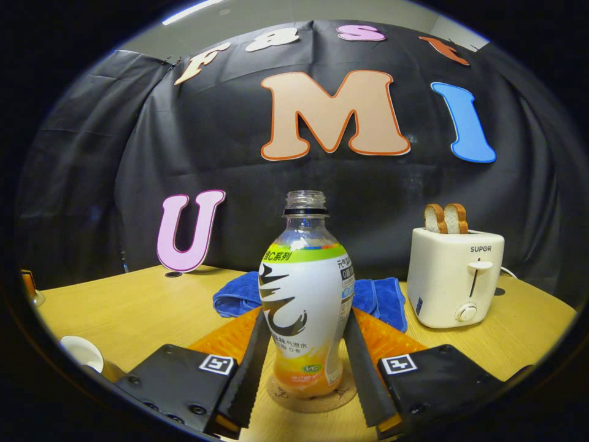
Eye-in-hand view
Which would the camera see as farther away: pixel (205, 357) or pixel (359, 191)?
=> pixel (359, 191)
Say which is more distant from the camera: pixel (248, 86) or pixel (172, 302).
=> pixel (248, 86)
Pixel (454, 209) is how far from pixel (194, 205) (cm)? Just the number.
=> 72.4
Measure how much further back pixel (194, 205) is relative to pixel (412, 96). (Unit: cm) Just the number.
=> 25.7
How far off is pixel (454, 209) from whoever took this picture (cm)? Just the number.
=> 26.7
